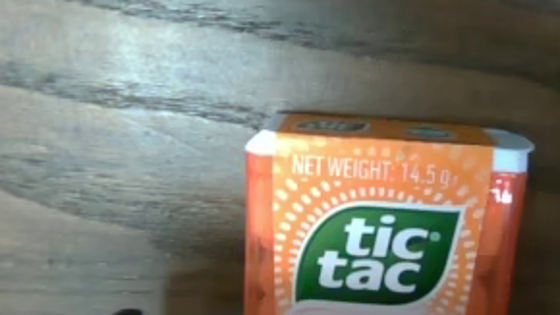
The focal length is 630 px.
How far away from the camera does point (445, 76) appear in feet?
0.302

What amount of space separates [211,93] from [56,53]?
0.025 meters

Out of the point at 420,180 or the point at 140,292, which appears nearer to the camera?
the point at 420,180

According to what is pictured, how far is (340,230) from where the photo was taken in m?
0.085

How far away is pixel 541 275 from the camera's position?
97 millimetres

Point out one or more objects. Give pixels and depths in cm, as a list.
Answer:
- orange box (385, 286): 8.6 cm

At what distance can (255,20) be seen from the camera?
9.4cm

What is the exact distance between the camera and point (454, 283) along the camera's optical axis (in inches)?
3.35

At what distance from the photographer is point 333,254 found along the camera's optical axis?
86 millimetres

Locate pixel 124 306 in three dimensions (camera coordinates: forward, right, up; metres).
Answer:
(0.107, -0.025, -0.024)

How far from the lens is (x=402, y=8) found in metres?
0.091

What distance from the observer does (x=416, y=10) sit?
0.298 feet

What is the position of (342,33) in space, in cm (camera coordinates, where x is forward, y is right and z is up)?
(9.3, 1.0, 1.9)

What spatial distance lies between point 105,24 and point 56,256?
38mm
